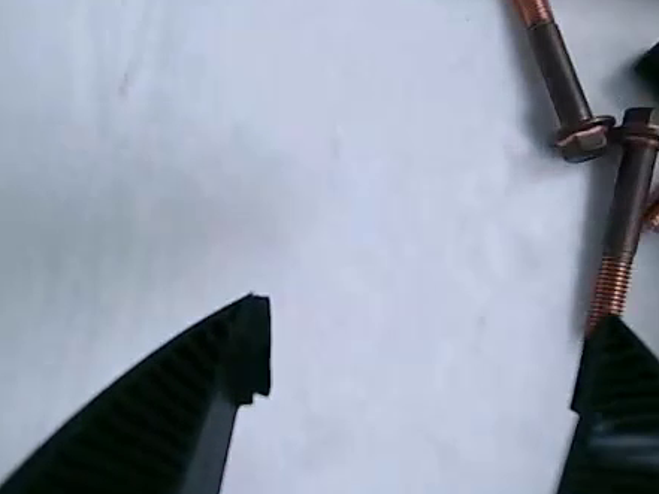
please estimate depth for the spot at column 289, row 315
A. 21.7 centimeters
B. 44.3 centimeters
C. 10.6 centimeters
A
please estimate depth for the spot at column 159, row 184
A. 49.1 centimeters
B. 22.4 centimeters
B
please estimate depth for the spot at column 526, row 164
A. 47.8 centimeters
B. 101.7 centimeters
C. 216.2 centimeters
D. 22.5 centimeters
D
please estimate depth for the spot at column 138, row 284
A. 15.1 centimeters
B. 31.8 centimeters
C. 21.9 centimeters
C
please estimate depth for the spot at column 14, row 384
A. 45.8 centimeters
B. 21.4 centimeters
B
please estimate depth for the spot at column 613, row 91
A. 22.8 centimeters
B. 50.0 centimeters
A
